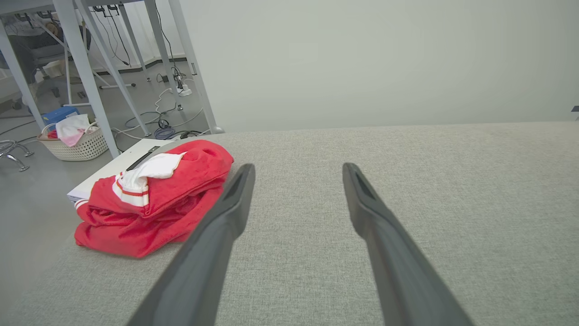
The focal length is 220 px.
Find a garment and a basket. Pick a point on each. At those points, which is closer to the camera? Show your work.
Garment: at (129, 225), depth ≈ 23.7 cm
Basket: at (91, 146), depth ≈ 109.0 cm
Comparison: 23.7 < 109.0
Answer: garment
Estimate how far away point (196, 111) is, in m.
1.558
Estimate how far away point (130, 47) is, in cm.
231.5
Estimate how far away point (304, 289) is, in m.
0.209
